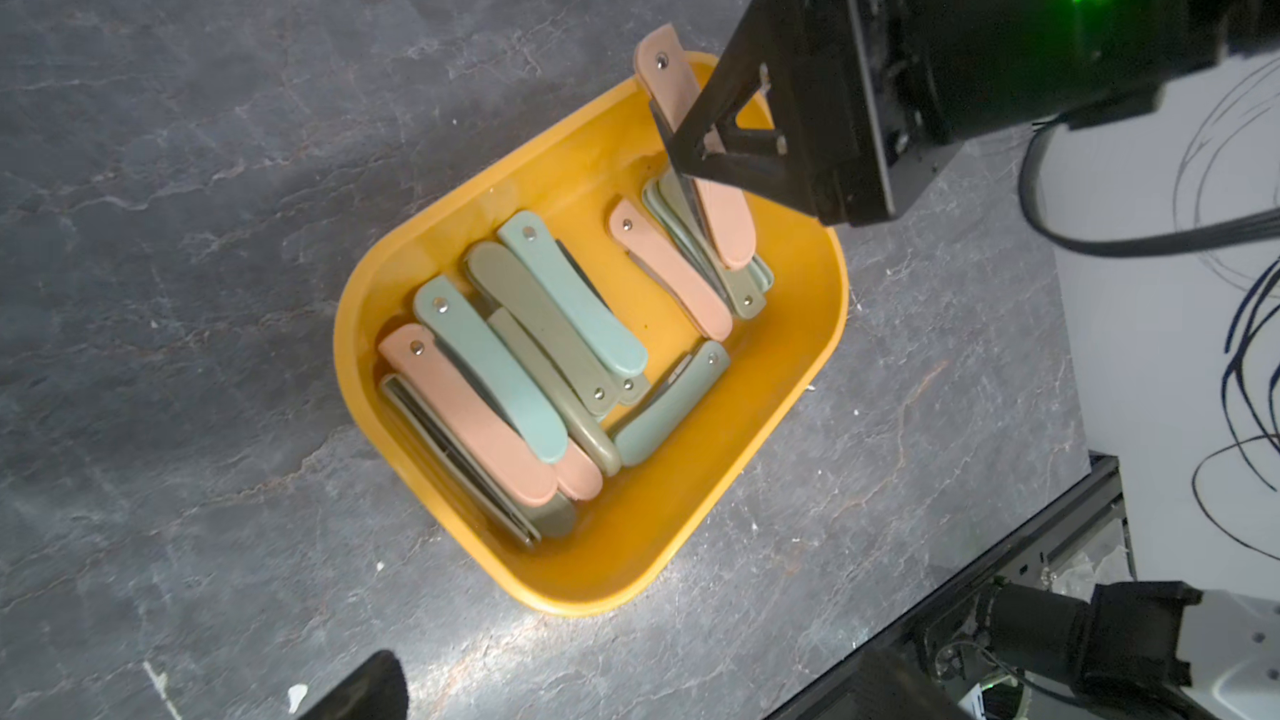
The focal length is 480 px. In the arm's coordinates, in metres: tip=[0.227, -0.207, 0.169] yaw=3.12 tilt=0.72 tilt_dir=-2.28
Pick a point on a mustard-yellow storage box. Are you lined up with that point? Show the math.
Mustard-yellow storage box: pixel (600, 596)
Going straight down, the gripper lands at: (502, 558)
Gap right in the image ≈ 0.040 m
Gap up in the image ≈ -0.019 m
Image right, in the arm's axes = (cos(yaw), sin(yaw)) = (cos(3.12), sin(3.12)) = (-1.000, 0.022)
Image up, in the arm's axes = (-sin(yaw), cos(yaw)) = (-0.022, -1.000)
Move = gap right × image right + gap up × image up = 0.040 × (-1.000, 0.022) + (-0.019) × (-0.022, -1.000) = (-0.040, 0.020) m
New position = tip + move = (0.227, -0.207) + (-0.040, 0.020) = (0.187, -0.187) m
Distance to move = √((-0.040)² + 0.020²) = 0.045 m
Lined up (within 0.02 m)? 0.045 ≥ 0.02, so no
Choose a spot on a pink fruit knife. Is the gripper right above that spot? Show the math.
Pink fruit knife: pixel (664, 68)
Going straight down, the gripper lands at: (502, 558)
Gap right in the image ≈ 0.060 m
Gap up in the image ≈ 0.187 m
Image right, in the arm's axes = (cos(yaw), sin(yaw)) = (cos(3.12), sin(3.12)) = (-1.000, 0.022)
Image up, in the arm's axes = (-sin(yaw), cos(yaw)) = (-0.022, -1.000)
Move = gap right × image right + gap up × image up = 0.060 × (-1.000, 0.022) + 0.187 × (-0.022, -1.000) = (-0.064, -0.186) m
New position = tip + move = (0.227, -0.207) + (-0.064, -0.186) = (0.163, -0.393) m
Distance to move = √((-0.064)² + (-0.186)²) = 0.197 m
Lined up (within 0.02 m)? 0.197 ≥ 0.02, so no
